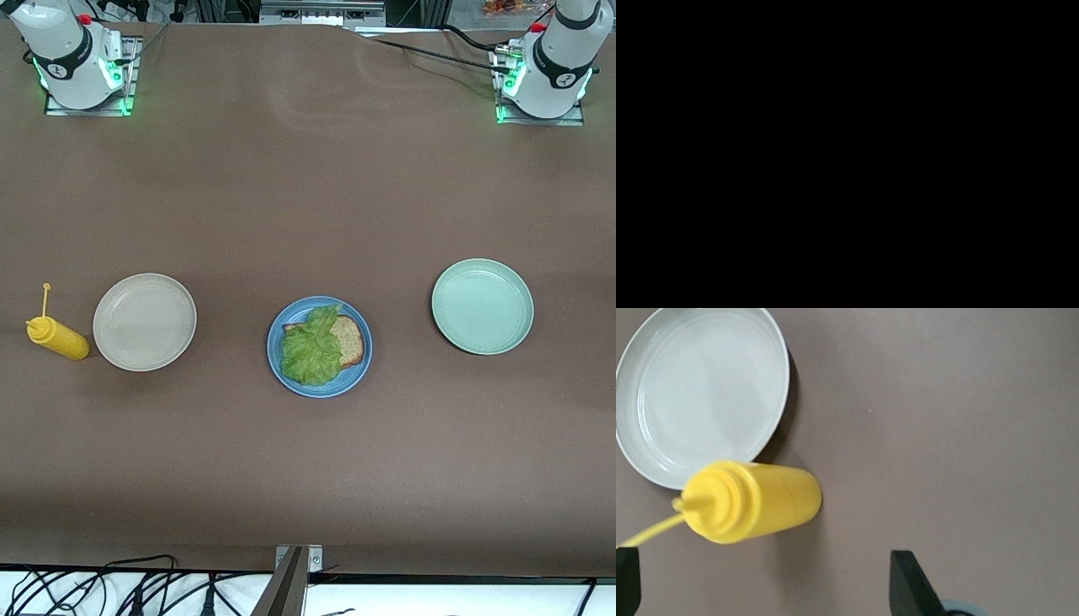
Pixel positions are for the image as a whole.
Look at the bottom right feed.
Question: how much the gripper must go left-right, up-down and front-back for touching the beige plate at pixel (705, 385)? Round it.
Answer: 3in left, 2in up, 10in forward

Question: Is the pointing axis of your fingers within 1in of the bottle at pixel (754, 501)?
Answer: Yes

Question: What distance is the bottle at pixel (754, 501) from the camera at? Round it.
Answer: 10in

